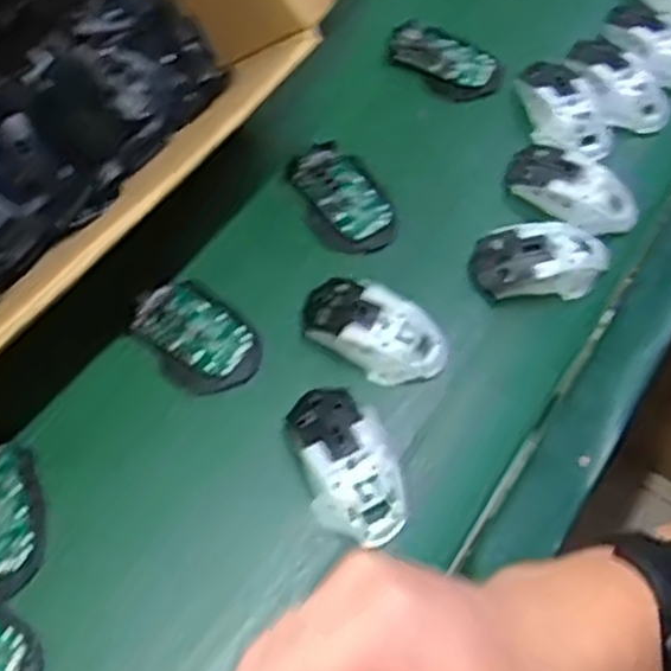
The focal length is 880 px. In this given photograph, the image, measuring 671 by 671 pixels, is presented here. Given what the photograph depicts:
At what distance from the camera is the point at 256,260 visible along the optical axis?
71.8cm

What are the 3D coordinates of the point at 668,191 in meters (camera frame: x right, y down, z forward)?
(0.305, -0.134, 0.789)

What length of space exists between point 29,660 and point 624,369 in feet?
1.56

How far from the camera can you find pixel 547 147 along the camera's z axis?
0.78 meters

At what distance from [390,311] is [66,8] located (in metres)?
0.35

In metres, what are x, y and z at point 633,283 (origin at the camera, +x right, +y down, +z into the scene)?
(0.253, -0.047, 0.742)

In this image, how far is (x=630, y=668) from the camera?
34.4 cm

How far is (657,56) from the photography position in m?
0.81

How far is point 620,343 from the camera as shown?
28.36 inches

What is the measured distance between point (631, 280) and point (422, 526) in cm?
27.4

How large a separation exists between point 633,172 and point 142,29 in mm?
458

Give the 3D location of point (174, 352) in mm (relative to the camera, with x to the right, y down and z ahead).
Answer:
(-125, 10, 696)

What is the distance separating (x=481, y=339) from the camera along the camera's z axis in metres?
0.74

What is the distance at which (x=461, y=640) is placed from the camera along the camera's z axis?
314 mm

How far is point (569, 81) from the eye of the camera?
0.80 meters

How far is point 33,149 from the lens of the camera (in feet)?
2.00
